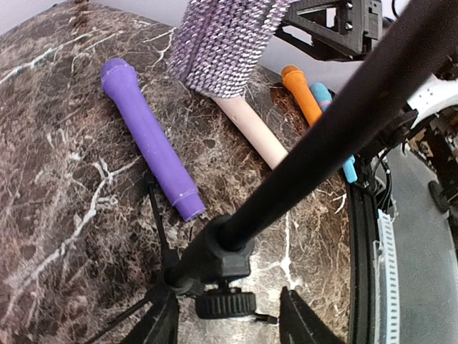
### Tell me which way, left or right, the TCP should go for the stand at (315,144). Answer in JSON.
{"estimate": "right"}

### What is the depth value of the stand at (315,144) (cm)? Roughly is fine. Answer in JSON.
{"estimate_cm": 4}

